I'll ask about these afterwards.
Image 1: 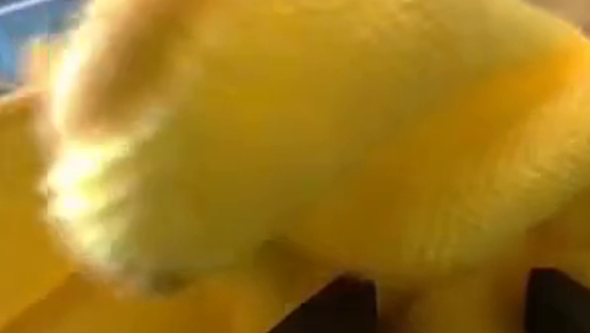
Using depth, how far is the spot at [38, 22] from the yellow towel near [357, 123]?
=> 10.4 centimeters
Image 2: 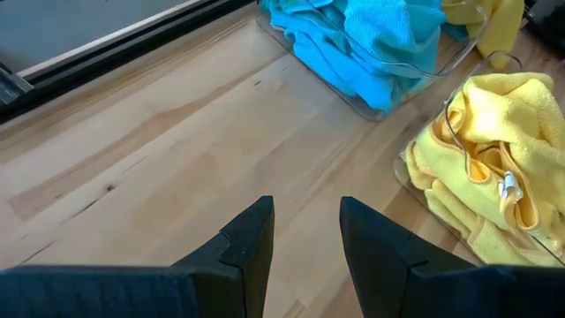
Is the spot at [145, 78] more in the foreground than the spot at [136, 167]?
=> no
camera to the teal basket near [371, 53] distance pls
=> Approximately 29.4 centimeters.
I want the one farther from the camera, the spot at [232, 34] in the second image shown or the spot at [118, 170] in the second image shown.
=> Farther: the spot at [232, 34] in the second image shown
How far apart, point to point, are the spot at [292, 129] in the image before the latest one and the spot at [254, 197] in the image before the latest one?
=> Estimated: 1.1 centimeters.
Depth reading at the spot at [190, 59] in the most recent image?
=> Depth: 34.4 centimeters.
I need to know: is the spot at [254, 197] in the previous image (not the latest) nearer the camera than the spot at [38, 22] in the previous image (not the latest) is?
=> yes
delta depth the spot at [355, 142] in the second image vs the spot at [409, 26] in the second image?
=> The spot at [355, 142] in the second image is farther by 8.1 centimeters.
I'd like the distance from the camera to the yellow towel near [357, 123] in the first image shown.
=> 8.9 centimeters, roughly.
